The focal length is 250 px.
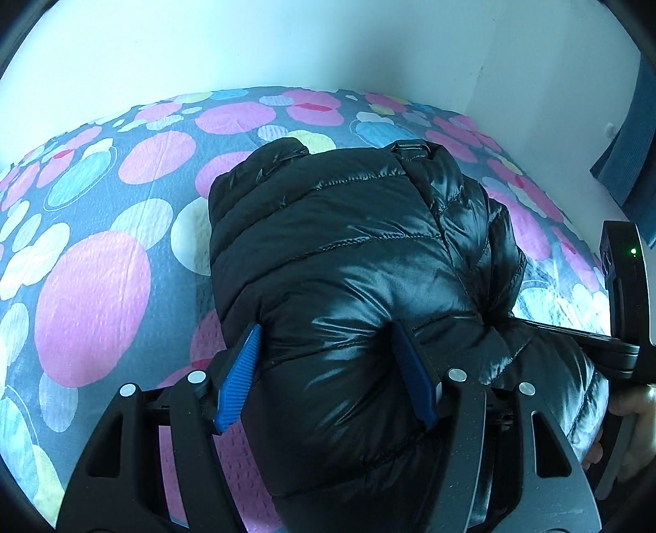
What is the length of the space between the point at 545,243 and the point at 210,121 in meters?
0.638

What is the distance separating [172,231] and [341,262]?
20.0 centimetres

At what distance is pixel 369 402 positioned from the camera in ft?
0.294

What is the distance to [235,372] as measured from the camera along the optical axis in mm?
81

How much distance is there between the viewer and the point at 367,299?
4.29 inches

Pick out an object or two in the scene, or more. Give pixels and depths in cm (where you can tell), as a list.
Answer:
- white wall (287, 41)
- shiny black puffer jacket (349, 254): 11.5 cm
- blue cloth (632, 135)

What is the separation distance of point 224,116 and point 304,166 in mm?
376

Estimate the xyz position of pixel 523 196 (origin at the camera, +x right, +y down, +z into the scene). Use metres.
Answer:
(0.430, -0.152, 0.422)

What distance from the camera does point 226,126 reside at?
0.366m

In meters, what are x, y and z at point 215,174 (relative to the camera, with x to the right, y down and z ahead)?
(-0.144, -0.117, 0.286)

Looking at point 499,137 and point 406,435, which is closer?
point 406,435

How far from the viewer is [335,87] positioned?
598mm

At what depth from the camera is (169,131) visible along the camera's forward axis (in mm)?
336

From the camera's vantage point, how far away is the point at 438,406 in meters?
0.063

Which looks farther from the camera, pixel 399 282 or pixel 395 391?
pixel 399 282

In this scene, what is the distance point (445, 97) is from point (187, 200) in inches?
35.33

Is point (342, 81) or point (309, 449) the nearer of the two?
point (309, 449)

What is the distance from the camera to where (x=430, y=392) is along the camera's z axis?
67mm
